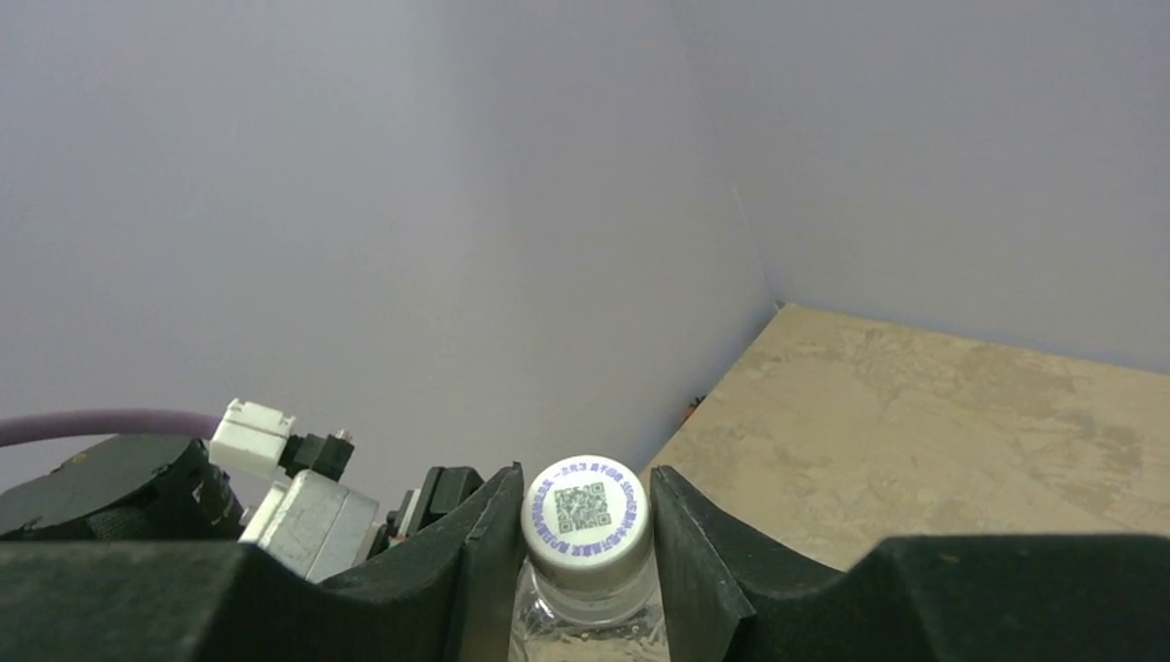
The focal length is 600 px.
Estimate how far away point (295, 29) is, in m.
0.48
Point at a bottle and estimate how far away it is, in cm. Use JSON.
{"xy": [587, 614], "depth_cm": 13.1}
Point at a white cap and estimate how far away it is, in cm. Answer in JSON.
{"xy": [587, 527], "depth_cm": 12.4}
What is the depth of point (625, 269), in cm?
73.4
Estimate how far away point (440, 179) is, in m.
0.57
